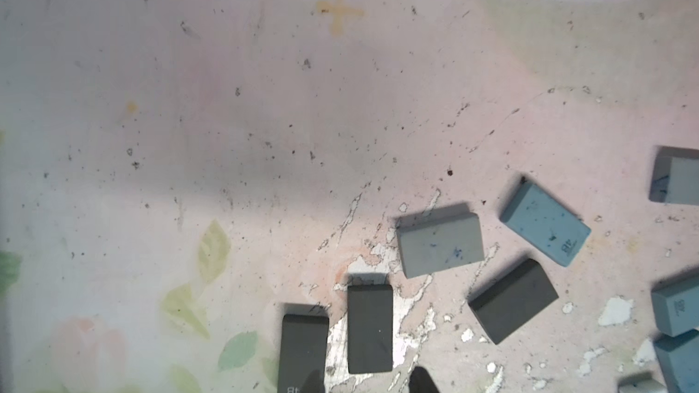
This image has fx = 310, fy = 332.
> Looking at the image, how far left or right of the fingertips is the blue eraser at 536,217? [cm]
Something like 9.2 centimetres to the right.
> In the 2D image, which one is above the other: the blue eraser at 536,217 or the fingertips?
The blue eraser at 536,217 appears above the fingertips in the 2D image.
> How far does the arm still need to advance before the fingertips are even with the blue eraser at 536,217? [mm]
83 millimetres in the pointing direction.
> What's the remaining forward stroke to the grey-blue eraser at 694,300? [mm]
Approx. 76 millimetres.
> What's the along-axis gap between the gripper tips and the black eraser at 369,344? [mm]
54 millimetres.
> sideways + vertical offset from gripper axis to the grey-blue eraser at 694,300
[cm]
The sideways and vertical offset from the gripper's axis to the grey-blue eraser at 694,300 is 19.4 centimetres to the right and 4.6 centimetres down.
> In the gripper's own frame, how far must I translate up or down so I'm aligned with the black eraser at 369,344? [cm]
The up/down offset of the black eraser at 369,344 from the tool axis, in the gripper frame, is 5.5 centimetres down.
